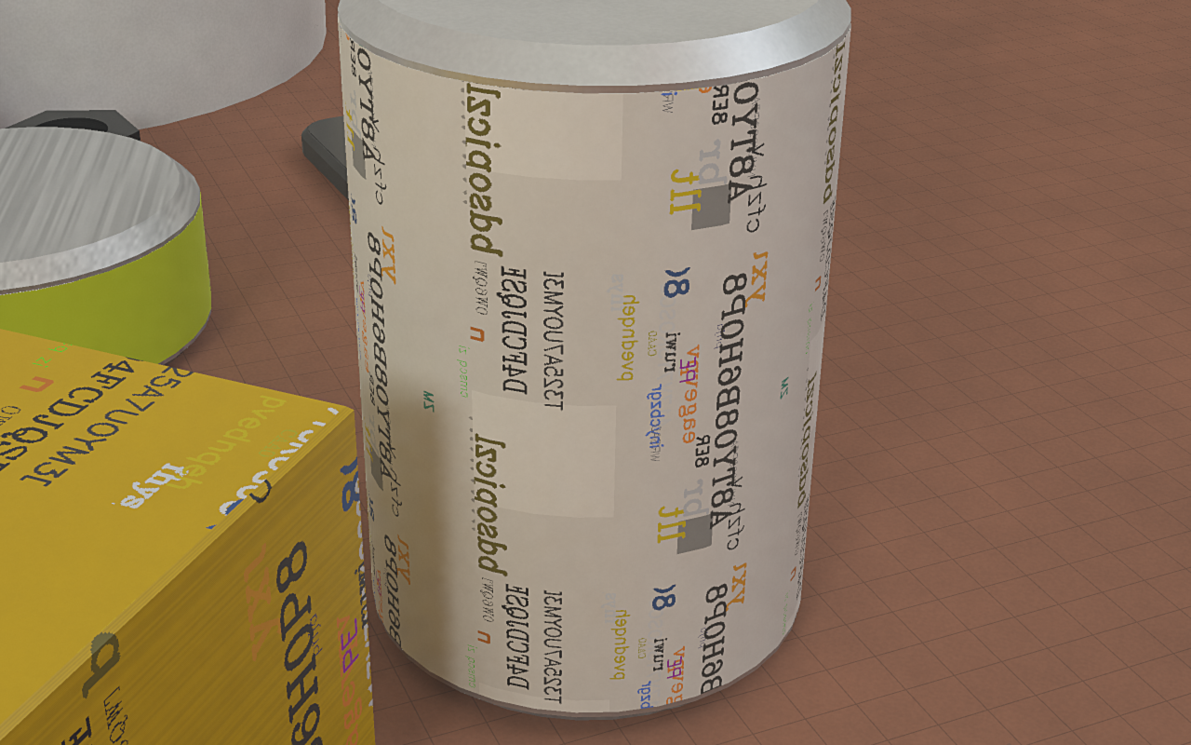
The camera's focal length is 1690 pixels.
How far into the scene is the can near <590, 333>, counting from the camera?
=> around 230 mm
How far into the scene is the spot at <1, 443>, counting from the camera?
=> around 203 mm
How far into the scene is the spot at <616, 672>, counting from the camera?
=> around 258 mm
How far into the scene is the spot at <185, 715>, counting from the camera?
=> around 189 mm
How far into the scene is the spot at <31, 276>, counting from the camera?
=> around 332 mm
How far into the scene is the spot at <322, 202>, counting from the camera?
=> around 448 mm
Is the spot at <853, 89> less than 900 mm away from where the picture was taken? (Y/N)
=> Y
